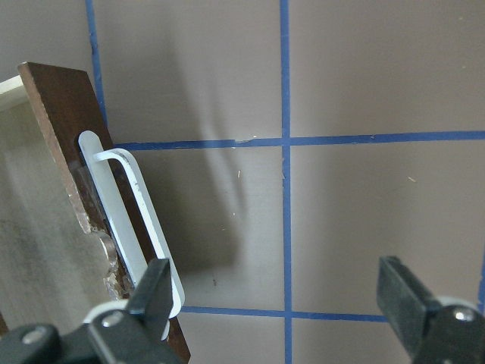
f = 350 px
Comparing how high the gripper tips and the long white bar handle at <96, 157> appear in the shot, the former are lower.
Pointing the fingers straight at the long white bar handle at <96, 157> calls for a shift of 144 mm to the left and 28 mm up.
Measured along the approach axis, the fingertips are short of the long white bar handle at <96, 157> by 147 mm.
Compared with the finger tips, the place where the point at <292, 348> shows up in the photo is lower.
